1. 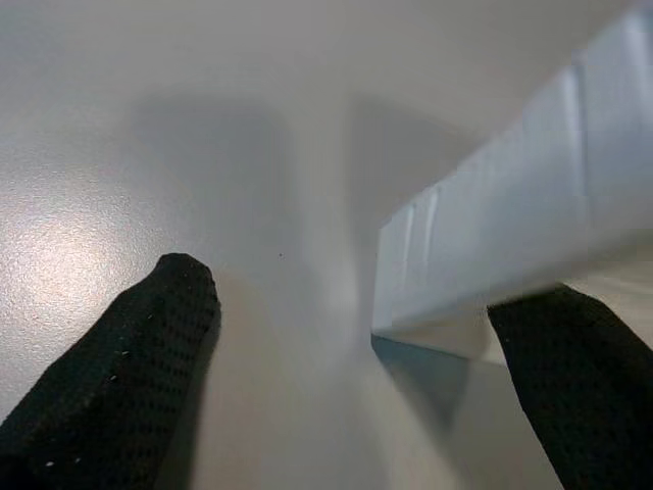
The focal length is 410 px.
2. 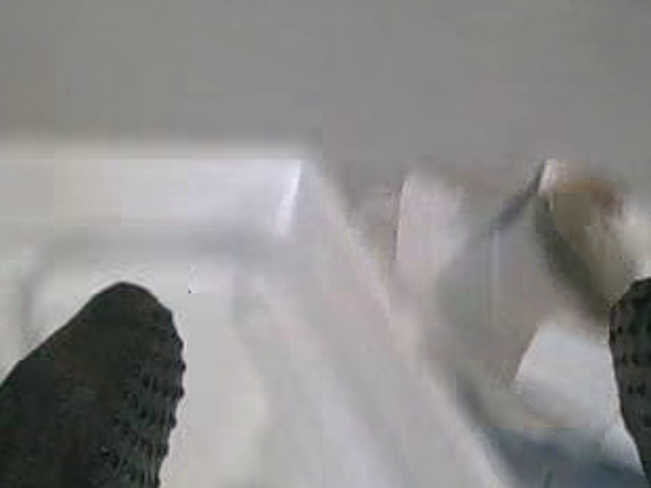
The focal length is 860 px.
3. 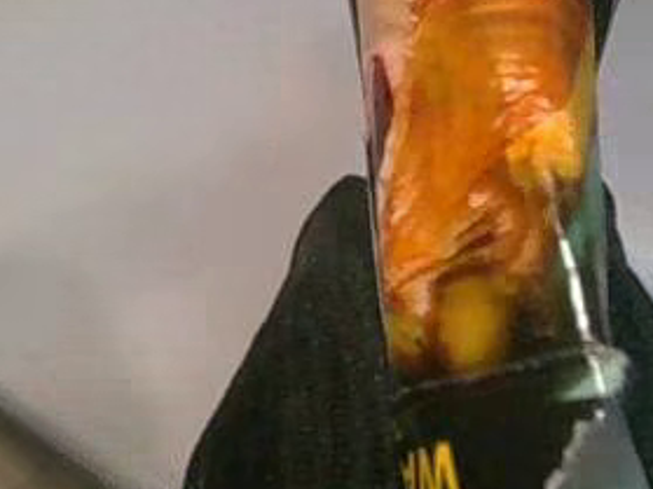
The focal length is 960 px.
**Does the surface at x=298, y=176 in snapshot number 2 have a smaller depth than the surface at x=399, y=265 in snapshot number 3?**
No.

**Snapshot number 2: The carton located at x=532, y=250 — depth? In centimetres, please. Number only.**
22.1

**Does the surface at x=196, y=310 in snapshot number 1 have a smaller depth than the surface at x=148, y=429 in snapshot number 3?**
Yes.

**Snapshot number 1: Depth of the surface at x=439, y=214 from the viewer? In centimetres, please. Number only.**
8.3

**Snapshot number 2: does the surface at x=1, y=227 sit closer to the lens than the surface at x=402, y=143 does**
Yes.

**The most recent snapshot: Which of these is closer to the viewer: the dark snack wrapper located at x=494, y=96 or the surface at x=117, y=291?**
dark snack wrapper located at x=494, y=96

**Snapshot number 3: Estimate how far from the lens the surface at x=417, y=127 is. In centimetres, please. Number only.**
6.3

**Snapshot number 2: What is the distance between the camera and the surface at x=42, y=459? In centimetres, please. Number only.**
6.7

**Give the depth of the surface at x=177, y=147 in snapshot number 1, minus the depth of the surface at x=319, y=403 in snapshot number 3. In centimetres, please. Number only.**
4.6

